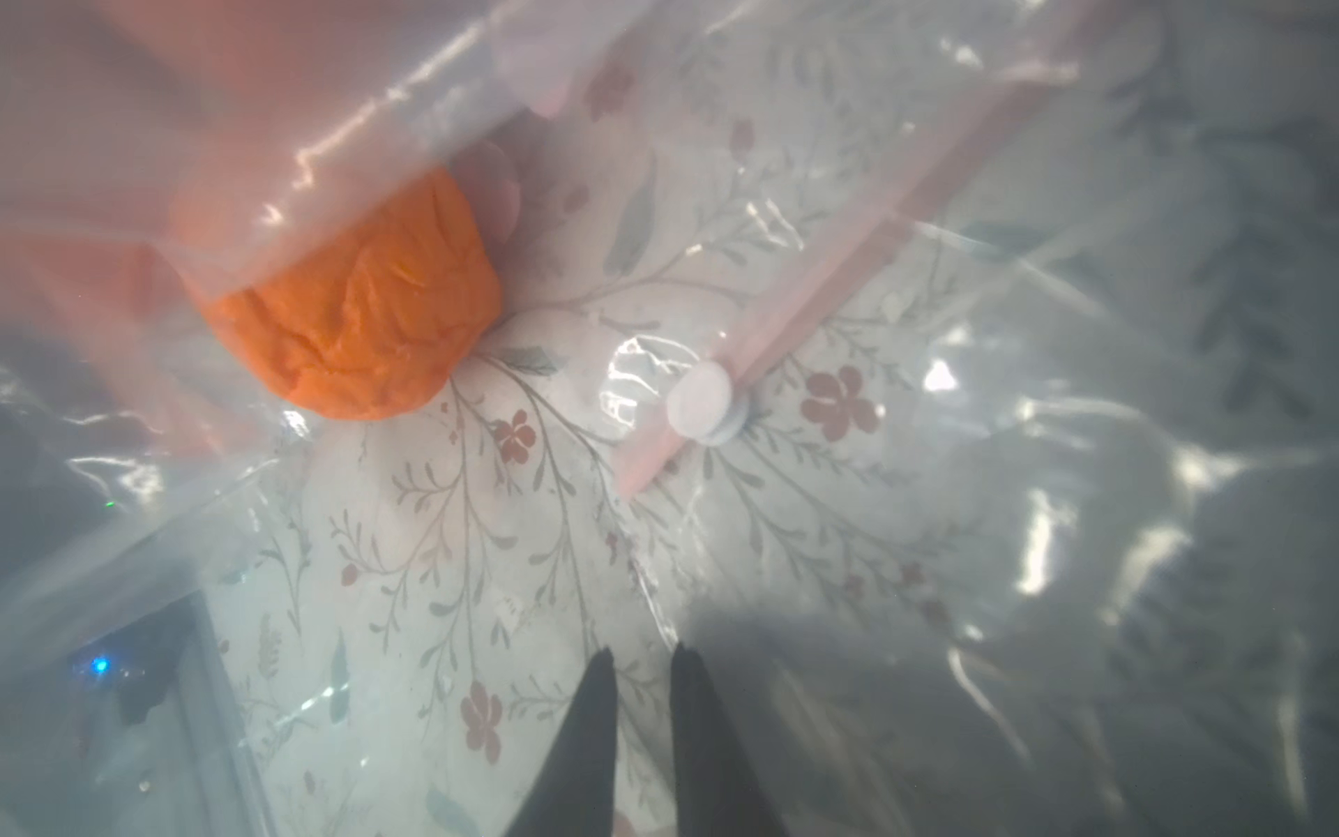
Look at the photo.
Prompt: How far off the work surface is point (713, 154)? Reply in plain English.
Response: Its height is 0 mm.

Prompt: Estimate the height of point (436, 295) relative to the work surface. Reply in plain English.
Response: Its height is 29 mm.

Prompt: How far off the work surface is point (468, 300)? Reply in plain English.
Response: Its height is 20 mm.

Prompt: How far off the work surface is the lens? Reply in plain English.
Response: The camera is at 98 mm.

